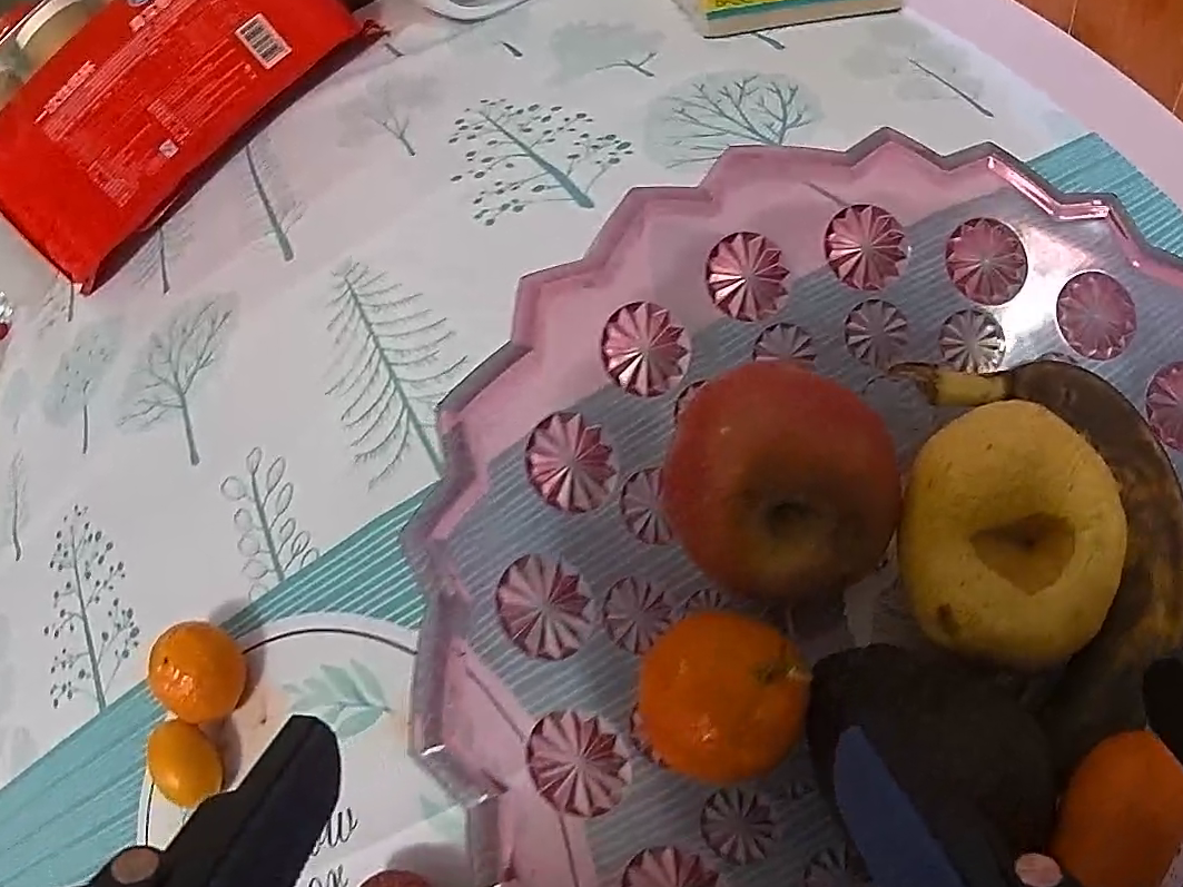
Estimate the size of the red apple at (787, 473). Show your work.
Physical span ≈ 6.1 cm
Endpoints: (745, 596), (821, 375)
Span in the image = √((821 - 745)² + (596 - 375)²) = 234 px
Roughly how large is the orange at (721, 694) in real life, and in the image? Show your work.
Physical span ≈ 4.2 cm
Endpoints: (709, 780), (734, 613)
Span in the image = √((734 - 709)² + (780 - 613)²) = 169 px
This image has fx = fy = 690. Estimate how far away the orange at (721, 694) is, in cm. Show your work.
Distance from the camera = focal length · physical span / span in the image = 690 · 4.2 / 169 = 17.1 cm
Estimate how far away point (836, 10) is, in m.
0.296
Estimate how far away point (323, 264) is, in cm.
32.1
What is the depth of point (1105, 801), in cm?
11.2
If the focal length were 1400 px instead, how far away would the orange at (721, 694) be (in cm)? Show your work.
Distance from the camera = focal length · physical span / span in the image = 1400 · 4.2 / 169 = 34.8 cm
